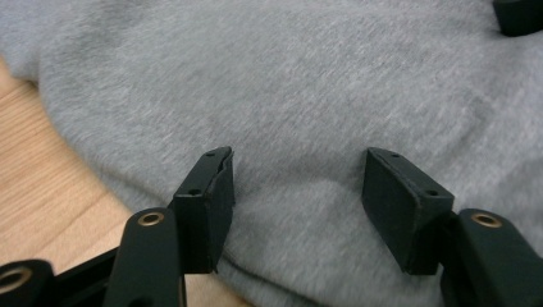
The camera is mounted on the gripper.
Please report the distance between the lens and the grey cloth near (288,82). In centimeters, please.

10.8 centimeters

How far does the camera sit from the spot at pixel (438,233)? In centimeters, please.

6.7 centimeters

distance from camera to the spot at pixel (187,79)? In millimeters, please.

114 millimeters

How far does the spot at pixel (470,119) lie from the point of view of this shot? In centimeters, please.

9.3 centimeters

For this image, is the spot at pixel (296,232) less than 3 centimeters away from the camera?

no

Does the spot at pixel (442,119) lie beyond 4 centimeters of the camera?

yes

